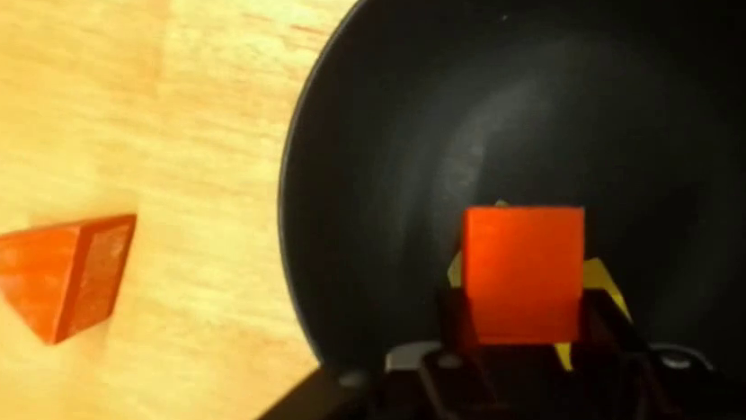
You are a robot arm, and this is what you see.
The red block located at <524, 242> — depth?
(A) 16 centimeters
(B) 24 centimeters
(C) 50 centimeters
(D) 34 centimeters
(A) 16 centimeters
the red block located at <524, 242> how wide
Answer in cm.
3 centimeters
